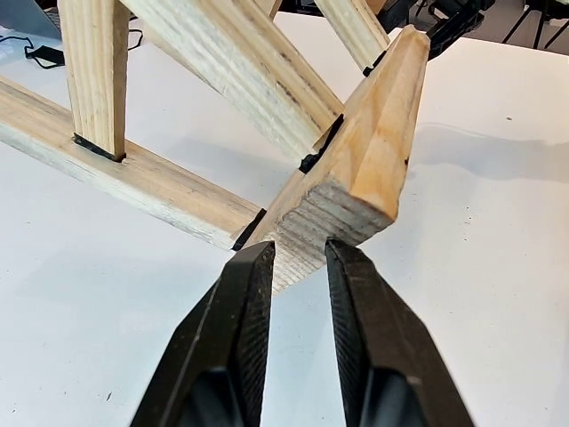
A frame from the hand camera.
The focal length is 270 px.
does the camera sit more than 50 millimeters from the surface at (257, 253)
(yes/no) yes
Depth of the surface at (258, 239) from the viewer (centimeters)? roughly 12.1 centimeters
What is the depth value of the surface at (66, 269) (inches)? roughly 9.4 inches
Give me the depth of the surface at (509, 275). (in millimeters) roughly 232 millimeters
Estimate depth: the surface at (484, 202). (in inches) roughly 11.2 inches
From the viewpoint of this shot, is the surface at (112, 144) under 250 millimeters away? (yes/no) yes
